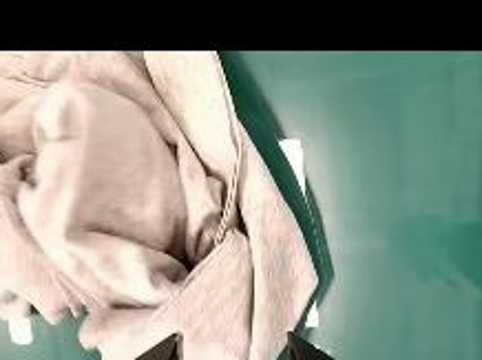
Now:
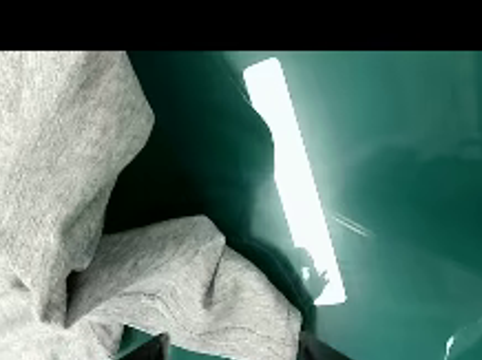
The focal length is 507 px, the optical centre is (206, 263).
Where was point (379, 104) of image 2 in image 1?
out of view
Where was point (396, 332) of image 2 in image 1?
out of view
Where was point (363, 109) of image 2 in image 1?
out of view
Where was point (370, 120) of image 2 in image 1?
out of view
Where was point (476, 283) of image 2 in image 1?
out of view
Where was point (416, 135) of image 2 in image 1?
out of view
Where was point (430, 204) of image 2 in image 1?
out of view
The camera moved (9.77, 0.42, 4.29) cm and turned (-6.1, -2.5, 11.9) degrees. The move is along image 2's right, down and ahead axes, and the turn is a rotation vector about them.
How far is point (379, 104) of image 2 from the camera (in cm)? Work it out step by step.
Same point in image 1: out of view, so can't triangulate
Depth: about 20.4 cm
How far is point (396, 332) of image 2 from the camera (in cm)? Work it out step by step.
Same point in image 1: out of view, so can't triangulate
Depth: about 23.8 cm
